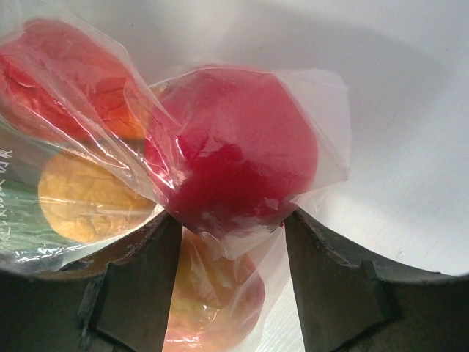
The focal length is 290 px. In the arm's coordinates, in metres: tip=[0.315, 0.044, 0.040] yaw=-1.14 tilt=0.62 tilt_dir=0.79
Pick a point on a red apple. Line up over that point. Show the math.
Red apple: pixel (234, 154)
Where the gripper would land: (233, 208)
Error right in the image ~ 0.008 m
Error up in the image ~ 0.036 m
Image right, in the arm's axes = (cos(yaw), sin(yaw)) = (cos(-1.14), sin(-1.14)) = (0.418, -0.909)
Image up, in the arm's axes = (-sin(yaw), cos(yaw)) = (0.909, 0.418)
Move = error right * image right + error up * image up = 0.008 * (0.418, -0.909) + 0.036 * (0.909, 0.418) = (0.036, 0.008) m
Target = tip + move = (0.315, 0.044) + (0.036, 0.008) = (0.351, 0.052) m
Distance to move = sqrt(0.036**2 + 0.008**2) = 0.037 m
Lined up already (within 0.02 m)? 0.037 >= 0.02, so no
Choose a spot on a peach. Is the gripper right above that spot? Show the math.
Peach: pixel (212, 293)
Where the gripper would land: (233, 208)
Error right in the image ~ -0.004 m
Error up in the image ~ -0.035 m
Image right, in the arm's axes = (cos(yaw), sin(yaw)) = (cos(-1.14), sin(-1.14)) = (0.418, -0.909)
Image up, in the arm's axes = (-sin(yaw), cos(yaw)) = (0.909, 0.418)
Move = error right * image right + error up * image up = -0.004 * (0.418, -0.909) + (-0.035) * (0.909, 0.418) = (-0.033, -0.011) m
Target = tip + move = (0.315, 0.044) + (-0.033, -0.011) = (0.282, 0.033) m
Distance to move = sqrt((-0.033)**2 + (-0.011)**2) = 0.035 m
Lined up (within 0.02 m)? 0.035 >= 0.02, so no
